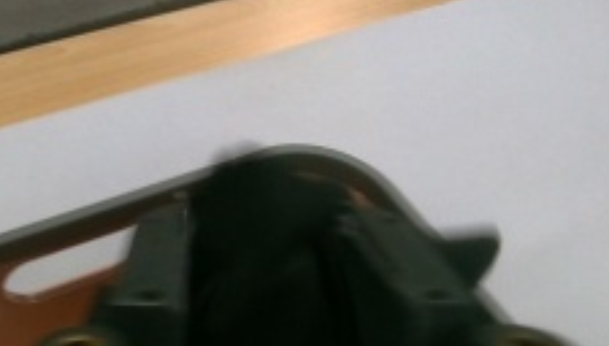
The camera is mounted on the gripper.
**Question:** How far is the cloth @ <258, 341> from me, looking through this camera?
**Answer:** Approximately 8.9 cm.

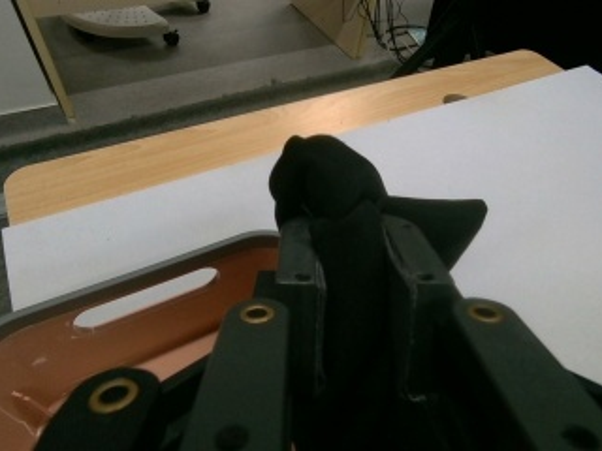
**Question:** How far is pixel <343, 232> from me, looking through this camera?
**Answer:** Approximately 9.5 cm.

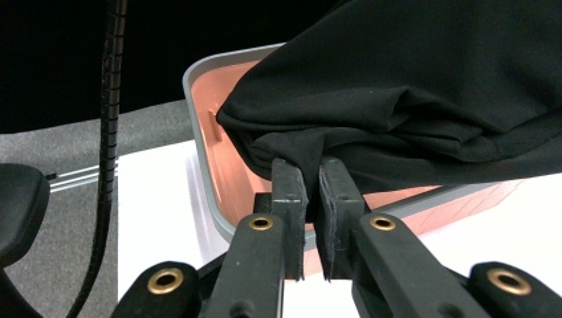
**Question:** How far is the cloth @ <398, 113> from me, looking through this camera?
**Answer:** Approximately 11.8 cm.

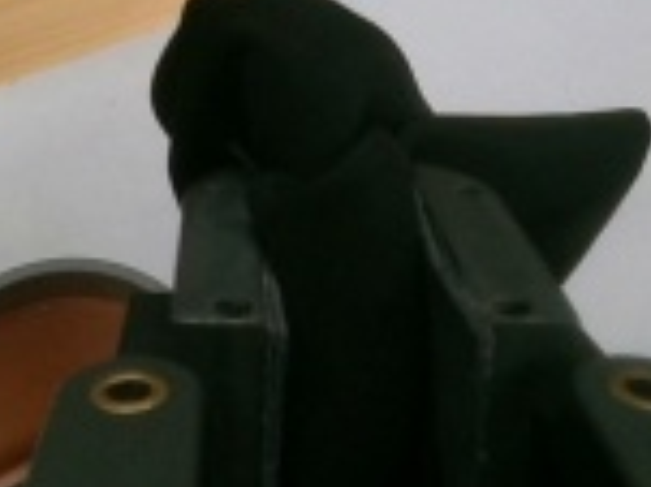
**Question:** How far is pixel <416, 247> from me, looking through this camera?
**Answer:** Approximately 9.5 cm.

